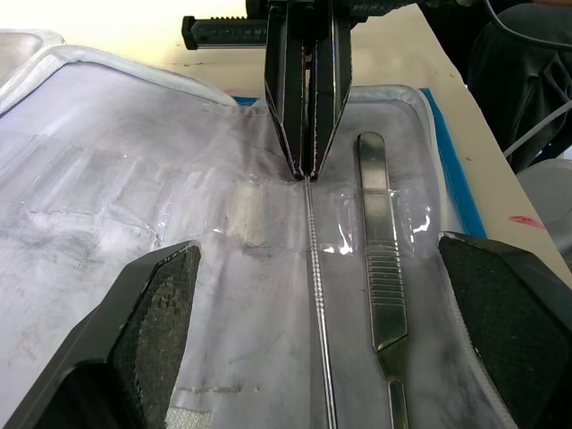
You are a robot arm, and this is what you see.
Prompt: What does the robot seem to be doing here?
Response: It seems to be picking up or placing a thin metal tool in a grey pouch with clear plastic slots.

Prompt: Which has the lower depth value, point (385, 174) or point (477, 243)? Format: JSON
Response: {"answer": "point (477, 243)"}

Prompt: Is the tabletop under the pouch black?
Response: No, the tabletop is a pale cream or yellowish colour.

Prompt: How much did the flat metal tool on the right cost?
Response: Can't tell from the photo.

